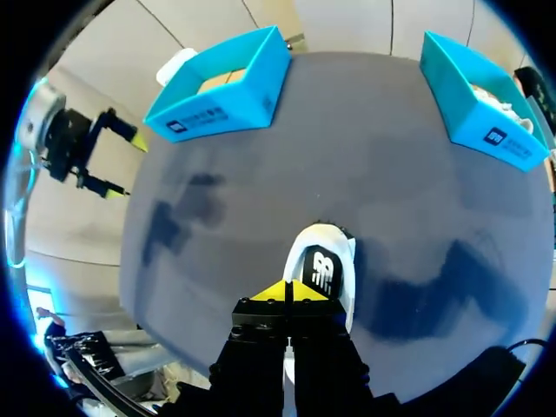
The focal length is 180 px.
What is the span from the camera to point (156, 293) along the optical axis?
14.89 inches

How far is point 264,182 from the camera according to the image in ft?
1.142

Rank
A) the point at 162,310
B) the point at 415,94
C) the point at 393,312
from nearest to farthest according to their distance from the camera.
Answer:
the point at 393,312 < the point at 415,94 < the point at 162,310

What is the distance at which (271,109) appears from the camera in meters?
0.363

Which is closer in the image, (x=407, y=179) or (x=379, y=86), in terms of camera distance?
(x=407, y=179)

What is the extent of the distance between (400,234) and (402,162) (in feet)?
0.437

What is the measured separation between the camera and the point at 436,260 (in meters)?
0.233

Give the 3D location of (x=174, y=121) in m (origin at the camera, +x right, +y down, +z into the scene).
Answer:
(-0.299, -0.239, 0.357)

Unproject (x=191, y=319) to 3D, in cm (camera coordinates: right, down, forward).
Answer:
(-23.1, 24.7, 33.1)

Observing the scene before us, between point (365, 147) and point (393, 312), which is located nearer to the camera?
point (393, 312)

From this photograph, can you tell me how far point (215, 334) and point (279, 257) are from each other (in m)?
0.234

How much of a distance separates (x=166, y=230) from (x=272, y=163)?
33.1cm

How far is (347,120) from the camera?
0.329 m

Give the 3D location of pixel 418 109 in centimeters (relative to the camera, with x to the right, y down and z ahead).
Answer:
(29.1, -23.6, 28.9)

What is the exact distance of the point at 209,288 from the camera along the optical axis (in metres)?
0.334

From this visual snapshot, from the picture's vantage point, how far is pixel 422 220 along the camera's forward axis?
0.254 meters

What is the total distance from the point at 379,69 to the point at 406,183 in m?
0.346

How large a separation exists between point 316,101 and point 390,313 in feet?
1.487

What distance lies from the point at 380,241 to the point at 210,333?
0.390 metres

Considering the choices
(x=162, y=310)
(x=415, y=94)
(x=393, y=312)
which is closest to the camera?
(x=393, y=312)

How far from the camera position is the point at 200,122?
372 millimetres

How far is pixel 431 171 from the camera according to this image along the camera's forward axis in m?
0.263

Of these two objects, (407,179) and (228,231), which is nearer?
(407,179)
